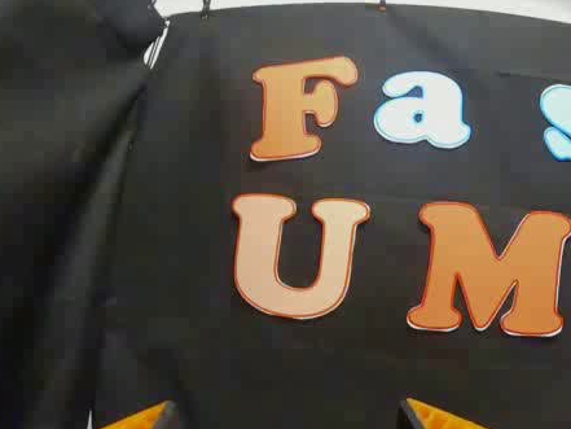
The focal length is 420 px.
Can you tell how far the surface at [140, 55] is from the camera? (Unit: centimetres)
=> 106.5 centimetres
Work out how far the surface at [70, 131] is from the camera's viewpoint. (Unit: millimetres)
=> 790 millimetres
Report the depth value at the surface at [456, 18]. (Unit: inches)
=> 40.9 inches
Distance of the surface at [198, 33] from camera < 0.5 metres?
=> Nope
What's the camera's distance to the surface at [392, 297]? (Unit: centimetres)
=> 83.6 centimetres
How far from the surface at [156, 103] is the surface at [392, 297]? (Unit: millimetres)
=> 834 millimetres
